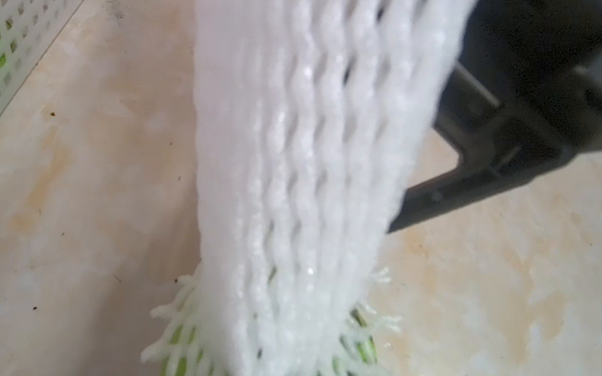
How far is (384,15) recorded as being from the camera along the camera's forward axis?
0.062 m

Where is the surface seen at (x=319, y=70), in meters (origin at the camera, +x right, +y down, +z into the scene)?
(0.003, -0.018, 0.063)

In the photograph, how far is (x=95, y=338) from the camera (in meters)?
0.159

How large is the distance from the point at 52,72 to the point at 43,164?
63 mm

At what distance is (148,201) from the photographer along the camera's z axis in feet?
0.637

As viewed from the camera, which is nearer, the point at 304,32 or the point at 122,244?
the point at 304,32

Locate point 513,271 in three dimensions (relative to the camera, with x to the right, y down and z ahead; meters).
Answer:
(0.110, 0.041, 0.218)

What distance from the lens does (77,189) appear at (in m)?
0.189

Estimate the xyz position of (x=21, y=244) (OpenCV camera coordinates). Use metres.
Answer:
(-0.131, 0.025, 0.170)

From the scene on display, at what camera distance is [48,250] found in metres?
0.172

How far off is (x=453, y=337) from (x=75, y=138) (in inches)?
8.48

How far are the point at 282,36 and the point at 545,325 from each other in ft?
0.683

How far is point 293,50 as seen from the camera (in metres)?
0.062

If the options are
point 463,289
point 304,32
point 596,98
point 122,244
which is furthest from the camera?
point 463,289

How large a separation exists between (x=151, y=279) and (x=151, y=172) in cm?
5.6

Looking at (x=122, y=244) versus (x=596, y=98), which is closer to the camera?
(x=596, y=98)

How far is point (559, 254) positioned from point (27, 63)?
12.18 inches

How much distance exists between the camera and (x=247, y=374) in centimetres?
7.8

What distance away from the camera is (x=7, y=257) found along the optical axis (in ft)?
0.545

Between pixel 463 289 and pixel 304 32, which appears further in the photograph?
pixel 463 289

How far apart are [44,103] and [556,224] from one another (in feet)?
0.981

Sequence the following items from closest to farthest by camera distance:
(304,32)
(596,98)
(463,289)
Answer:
(304,32), (596,98), (463,289)

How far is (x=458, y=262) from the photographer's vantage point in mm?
214
